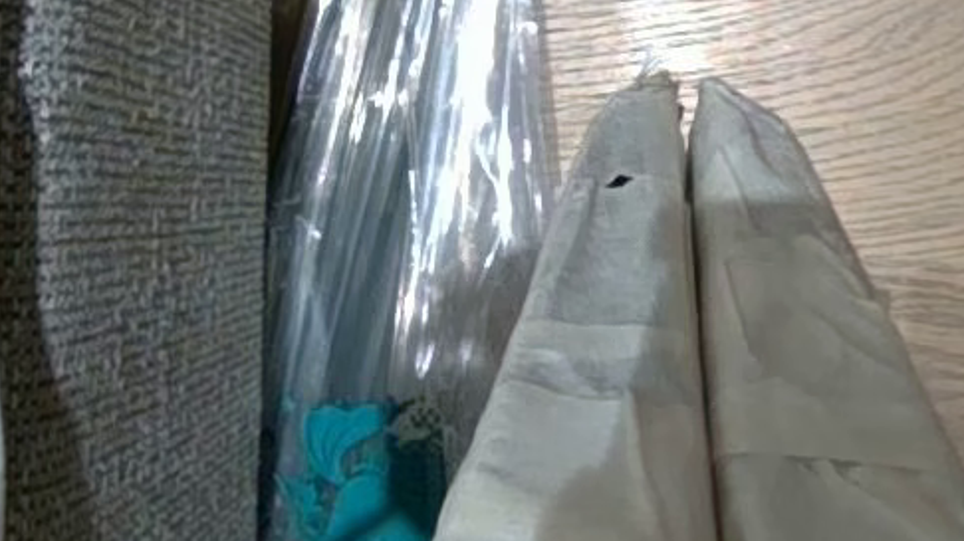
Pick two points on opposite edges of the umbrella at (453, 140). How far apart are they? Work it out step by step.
True span ≈ 10.9 cm
Edge pixels: (293, 116), (546, 155)
Apparent span = sqrt((546 - 293)^2 + (155 - 116)^2) = 256 px
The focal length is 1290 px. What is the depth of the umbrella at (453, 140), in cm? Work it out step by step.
Depth = focal length * true span / apparent span = 1290 * 10.9 / 256 = 54.9 cm
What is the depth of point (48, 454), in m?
0.288
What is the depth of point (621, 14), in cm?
59.2
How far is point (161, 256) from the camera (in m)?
0.354
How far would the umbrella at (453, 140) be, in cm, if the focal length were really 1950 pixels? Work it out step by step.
Depth = focal length * true span / apparent span = 1950 * 10.9 / 256 = 83.0 cm
